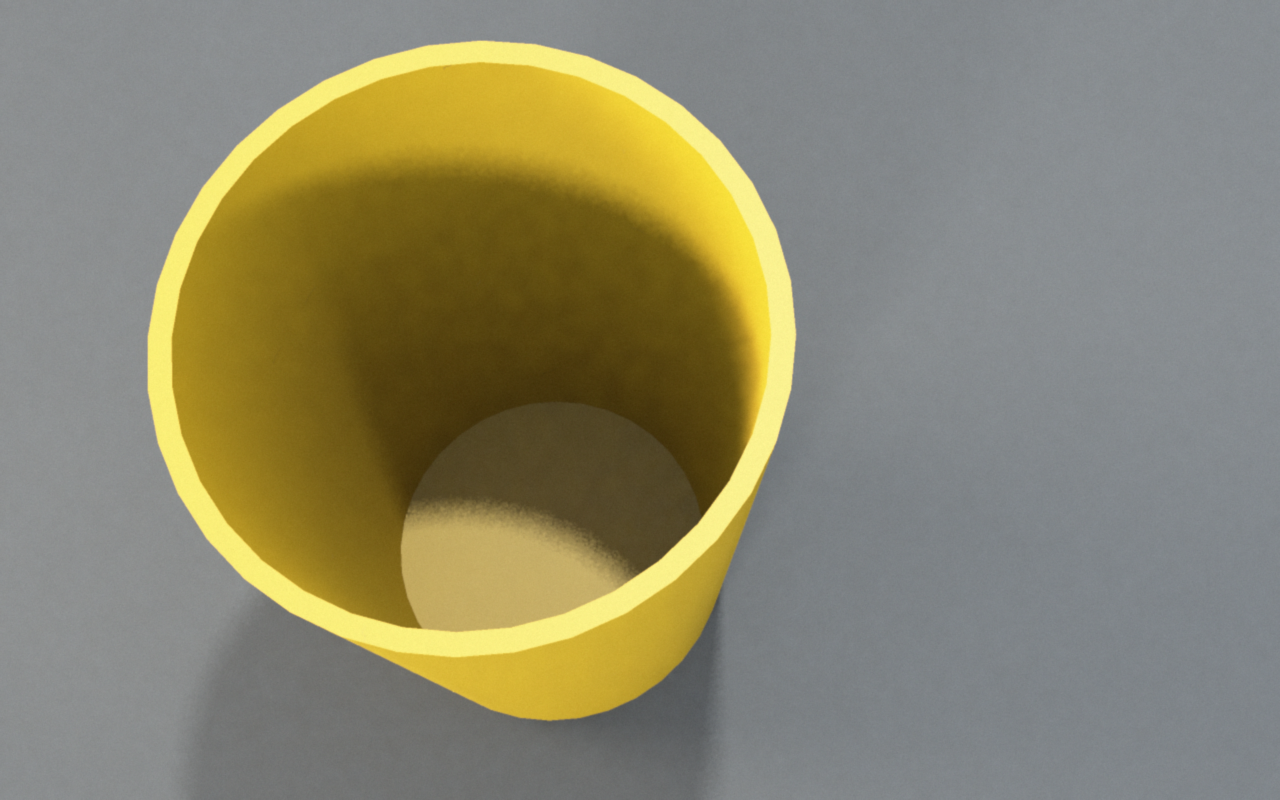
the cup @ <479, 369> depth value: 38.4 centimetres.
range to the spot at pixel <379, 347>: 36.0 centimetres.
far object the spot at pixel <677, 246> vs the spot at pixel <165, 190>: The spot at pixel <165, 190>.
